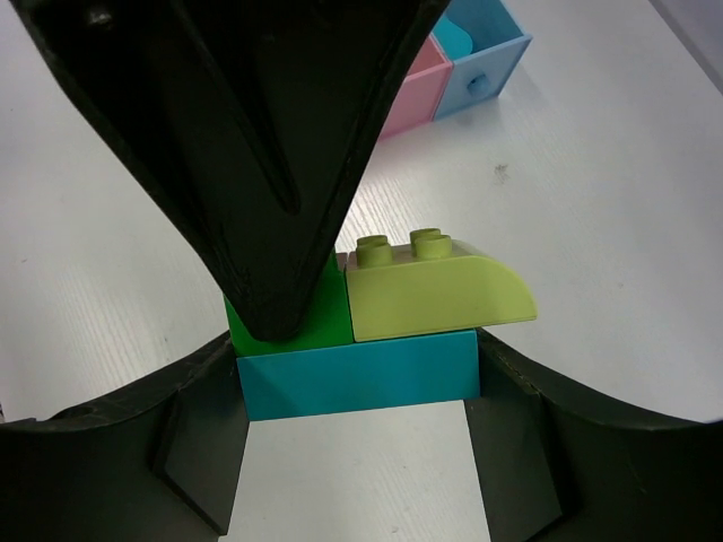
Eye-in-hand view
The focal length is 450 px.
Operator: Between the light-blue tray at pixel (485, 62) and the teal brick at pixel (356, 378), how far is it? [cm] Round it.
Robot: Approximately 32 cm
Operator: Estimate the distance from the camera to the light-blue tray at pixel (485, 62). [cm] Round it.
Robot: Approximately 36 cm
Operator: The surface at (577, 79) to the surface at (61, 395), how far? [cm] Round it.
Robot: Approximately 53 cm
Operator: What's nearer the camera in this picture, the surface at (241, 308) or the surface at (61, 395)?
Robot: The surface at (241, 308)
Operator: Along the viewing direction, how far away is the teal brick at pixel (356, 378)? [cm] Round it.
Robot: Approximately 12 cm
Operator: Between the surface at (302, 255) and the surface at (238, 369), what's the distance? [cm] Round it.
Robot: Approximately 4 cm
